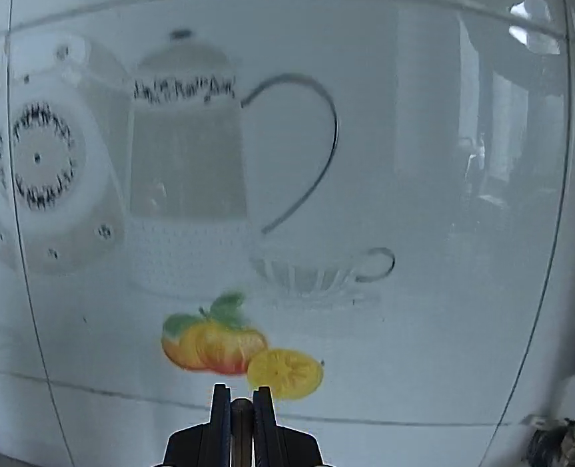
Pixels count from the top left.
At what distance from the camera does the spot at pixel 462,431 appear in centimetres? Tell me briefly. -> Maybe 24.0 centimeters.
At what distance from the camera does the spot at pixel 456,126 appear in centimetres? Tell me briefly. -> Maybe 19.6 centimeters.
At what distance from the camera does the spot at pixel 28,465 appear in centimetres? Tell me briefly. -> Maybe 27.9 centimeters.
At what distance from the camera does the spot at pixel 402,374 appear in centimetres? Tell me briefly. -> Maybe 23.2 centimeters.
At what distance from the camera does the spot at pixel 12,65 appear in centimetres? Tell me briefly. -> Maybe 19.7 centimeters.
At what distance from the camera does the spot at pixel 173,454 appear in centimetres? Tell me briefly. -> Maybe 8.1 centimeters.
